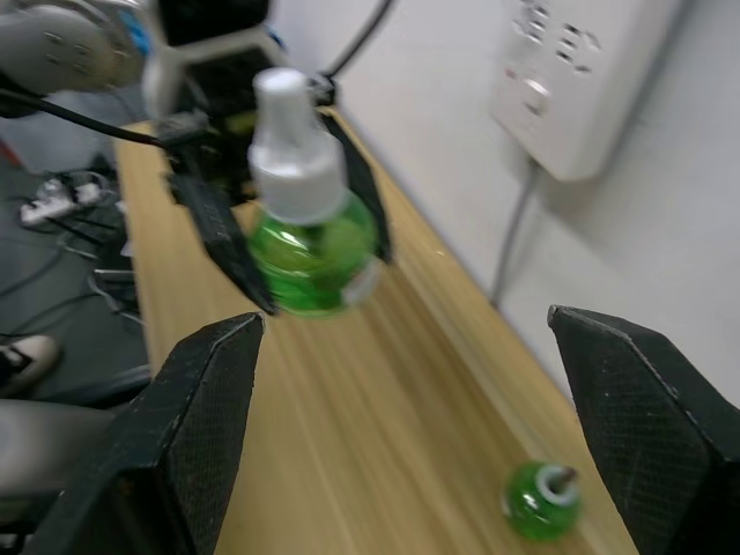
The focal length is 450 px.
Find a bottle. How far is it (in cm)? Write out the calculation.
Position in the image: (540, 496)
Opposite edges: (503, 501), (579, 501)
Size in the image = 579 − 503 = 76 px
True size ≈ 4.5 cm
Depth = focal length × true size / size in the image = 450 × 4.5 / 76 = 26.6 cm
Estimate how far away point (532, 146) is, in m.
0.261
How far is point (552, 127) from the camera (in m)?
0.243
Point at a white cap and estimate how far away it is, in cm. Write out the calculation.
Position in the image: (296, 161)
Opposite edges: (249, 157), (333, 136)
Size in the image = √((333 − 249)² + (157 − 136)²) = 87 px
True size ≈ 2.7 cm
Depth = focal length × true size / size in the image = 450 × 2.7 / 87 = 14.0 cm
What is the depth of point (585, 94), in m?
0.216
